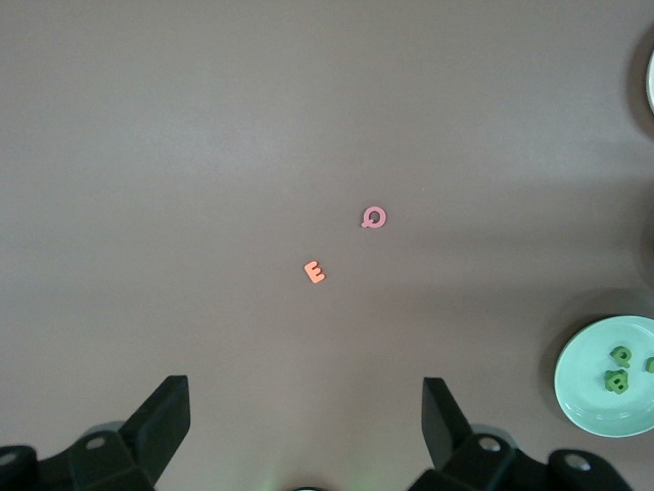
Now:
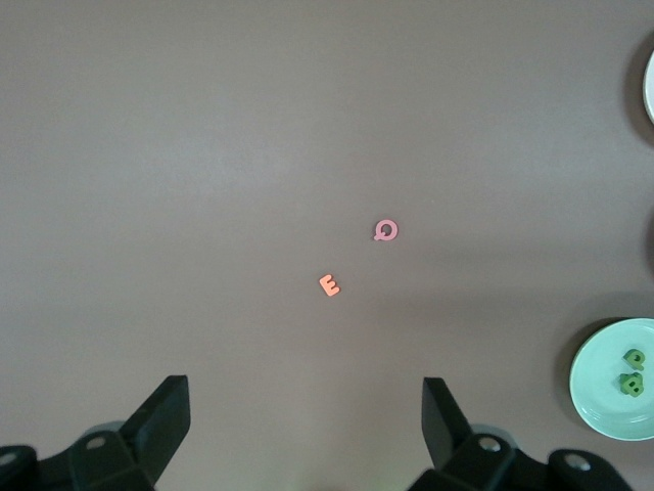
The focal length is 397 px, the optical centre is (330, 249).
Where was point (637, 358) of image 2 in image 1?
[623, 355]
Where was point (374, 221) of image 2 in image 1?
[362, 207]
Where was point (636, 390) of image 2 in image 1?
[620, 387]
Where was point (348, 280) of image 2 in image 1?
[334, 267]
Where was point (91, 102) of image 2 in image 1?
[70, 73]
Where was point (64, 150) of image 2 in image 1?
[42, 123]
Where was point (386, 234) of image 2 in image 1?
[374, 222]
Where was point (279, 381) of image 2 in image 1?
[261, 367]
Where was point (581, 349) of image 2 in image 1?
[568, 344]
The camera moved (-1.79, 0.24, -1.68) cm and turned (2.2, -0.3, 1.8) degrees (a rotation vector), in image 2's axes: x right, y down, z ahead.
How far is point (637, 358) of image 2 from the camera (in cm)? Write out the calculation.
Same point in image 1: (623, 355)
Lens distortion: small
With the camera's turn undone = (623, 355) rotated by (-2.2, 0.3, -1.8) degrees = (633, 362)
Shift in x = 633 − 637 = -4 px, too small to triangulate
Depth ≈ 61.9 cm
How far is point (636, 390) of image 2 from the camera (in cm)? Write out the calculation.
Same point in image 1: (620, 387)
Lens distortion: small
With the camera's turn undone = (620, 387) rotated by (-2.2, 0.3, -1.8) degrees = (632, 395)
Shift in y = 395 − 390 = 5 px, too small to triangulate
Depth ≈ 62.5 cm
